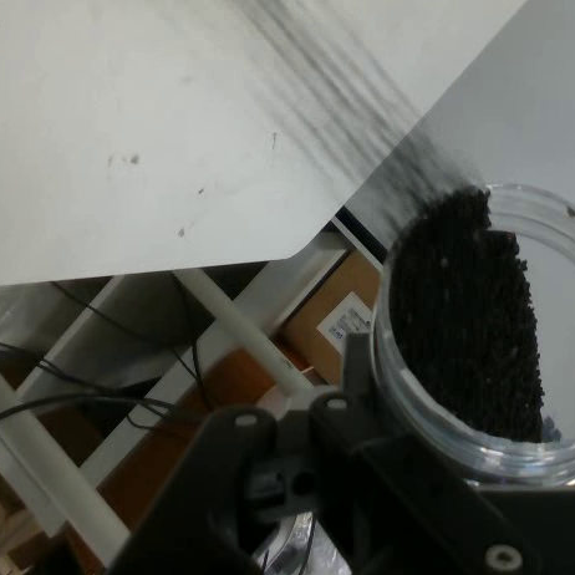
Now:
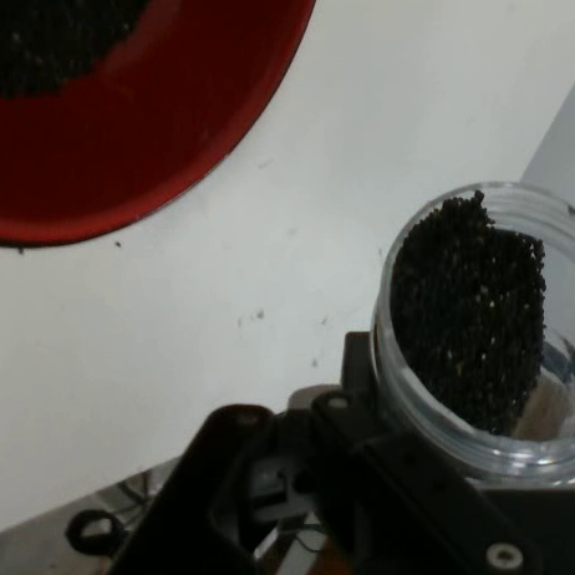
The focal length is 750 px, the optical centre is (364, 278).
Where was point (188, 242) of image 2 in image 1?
[71, 49]
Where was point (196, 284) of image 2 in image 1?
[71, 101]
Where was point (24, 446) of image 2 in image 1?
out of view
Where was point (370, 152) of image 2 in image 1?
[287, 23]
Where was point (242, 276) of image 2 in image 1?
[123, 111]
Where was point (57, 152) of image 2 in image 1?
out of view
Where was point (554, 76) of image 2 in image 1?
[485, 15]
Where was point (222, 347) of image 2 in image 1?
[86, 182]
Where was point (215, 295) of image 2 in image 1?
[90, 122]
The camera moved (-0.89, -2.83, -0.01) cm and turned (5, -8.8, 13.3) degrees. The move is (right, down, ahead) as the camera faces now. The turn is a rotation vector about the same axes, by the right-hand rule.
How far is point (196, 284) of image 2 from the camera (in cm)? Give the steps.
In image 1: (71, 101)
Lens distortion: small
Corrected for the turn = (71, 101) rotated by (-5, 8.8, -13.3) degrees = (176, 230)
Parallax in y = 230 - 284 = -54 px
Pixels from centre = 230 - 278 = -48 px
Depth = (focal length * move down - pixels from centre * move ahead) / parallax = (750 * (-2.83) - (-48) * (-0.01)) / (-54) = (-2122.5 - 0.48) / (-54) = -2122.98 / (-54) = 39.3 cm
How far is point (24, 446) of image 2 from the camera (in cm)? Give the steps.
In image 1: out of view, so can't triangulate
Depth ~ 35.2 cm
